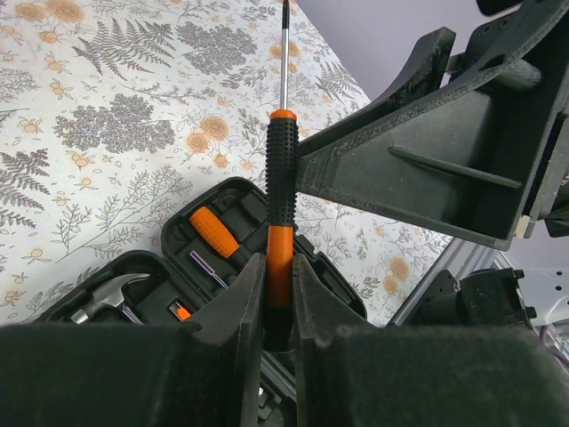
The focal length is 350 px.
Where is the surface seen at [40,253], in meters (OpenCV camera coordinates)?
(-0.230, 0.033, 0.320)

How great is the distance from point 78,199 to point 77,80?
0.159 meters

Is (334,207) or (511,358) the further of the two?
(334,207)

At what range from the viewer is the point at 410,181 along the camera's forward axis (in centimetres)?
12.9

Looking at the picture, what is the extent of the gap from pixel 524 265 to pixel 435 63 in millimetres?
721

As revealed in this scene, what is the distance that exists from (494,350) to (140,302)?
1.102 ft

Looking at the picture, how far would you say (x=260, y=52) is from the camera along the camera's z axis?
23.76 inches

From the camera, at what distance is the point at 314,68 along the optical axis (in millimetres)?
665

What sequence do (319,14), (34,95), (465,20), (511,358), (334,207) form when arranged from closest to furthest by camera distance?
(511,358), (34,95), (334,207), (465,20), (319,14)

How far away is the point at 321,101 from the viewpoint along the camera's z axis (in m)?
0.633

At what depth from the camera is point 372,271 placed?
522mm

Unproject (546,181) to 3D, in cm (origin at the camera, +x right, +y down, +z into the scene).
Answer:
(10.1, -1.4, 13.2)

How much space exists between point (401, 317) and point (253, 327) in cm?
47.2

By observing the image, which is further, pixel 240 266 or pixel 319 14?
pixel 319 14

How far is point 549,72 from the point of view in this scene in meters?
0.122

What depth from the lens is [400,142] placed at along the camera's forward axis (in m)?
0.124

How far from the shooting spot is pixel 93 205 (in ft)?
1.185
